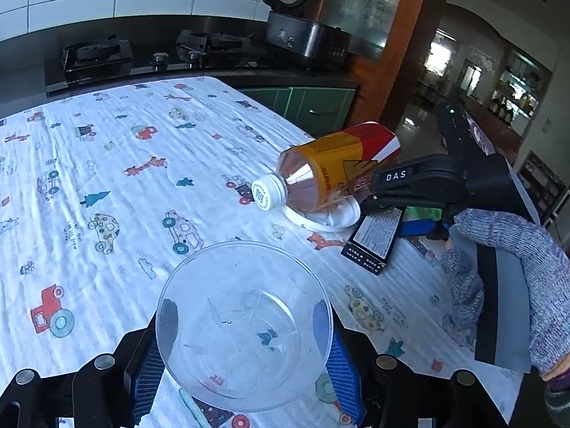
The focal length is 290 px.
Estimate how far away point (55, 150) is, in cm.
30.6
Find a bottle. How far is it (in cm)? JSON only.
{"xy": [333, 167], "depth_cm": 25.0}
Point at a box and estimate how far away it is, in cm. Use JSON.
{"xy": [369, 247], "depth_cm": 25.5}
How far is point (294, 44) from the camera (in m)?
0.871
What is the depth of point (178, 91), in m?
0.497
